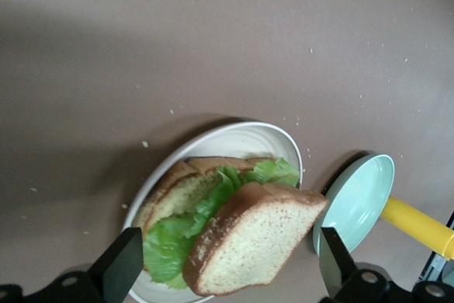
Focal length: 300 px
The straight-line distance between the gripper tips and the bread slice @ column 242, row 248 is 3 inches.
